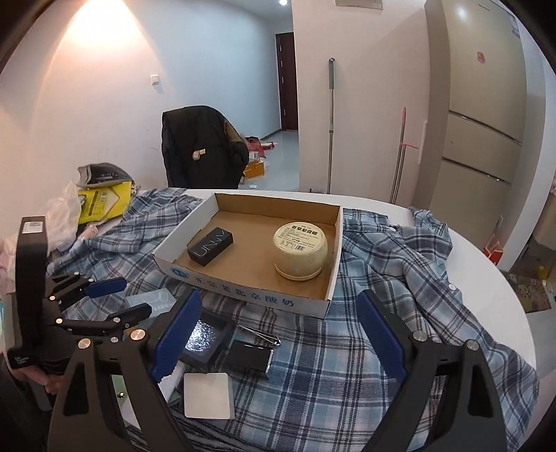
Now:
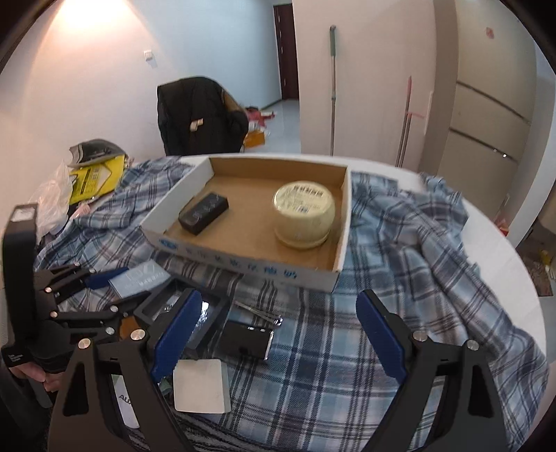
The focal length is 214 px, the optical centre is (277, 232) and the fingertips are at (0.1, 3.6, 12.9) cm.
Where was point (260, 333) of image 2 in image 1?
[261, 350]
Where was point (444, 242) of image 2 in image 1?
[426, 272]
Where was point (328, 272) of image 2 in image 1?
[320, 301]
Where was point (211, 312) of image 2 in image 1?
[219, 334]
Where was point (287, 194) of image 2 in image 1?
[286, 232]
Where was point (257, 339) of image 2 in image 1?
[258, 355]
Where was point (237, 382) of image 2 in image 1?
[241, 394]
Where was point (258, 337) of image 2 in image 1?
[259, 354]
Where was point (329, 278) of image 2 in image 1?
[321, 306]
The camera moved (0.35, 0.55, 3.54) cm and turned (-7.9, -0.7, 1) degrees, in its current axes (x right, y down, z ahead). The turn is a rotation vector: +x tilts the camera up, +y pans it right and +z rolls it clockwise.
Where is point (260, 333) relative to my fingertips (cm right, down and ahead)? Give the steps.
Same point in image 1: (261, 350)
Lens distortion: too large to triangulate
Depth: about 15.6 cm
Right of the camera: about -1.3 cm
Down from the camera: about 8.0 cm
Offset = (right, down, depth) - fingertips = (-1.3, 8.0, 15.6) - (0.1, 3.6, 12.9) = (-1.4, 4.4, 2.7) cm
Between the fingers? no
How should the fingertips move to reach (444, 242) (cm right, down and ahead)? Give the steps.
Same point in image 1: (426, 272)
Lens distortion: too large to triangulate
Depth: about 19.1 cm
Right of the camera: about 19.4 cm
Down from the camera: about 1.1 cm
Offset = (right, down, depth) - fingertips = (19.4, 1.1, 19.1) - (0.1, 3.6, 12.9) = (19.3, -2.5, 6.2) cm
Between the fingers? no
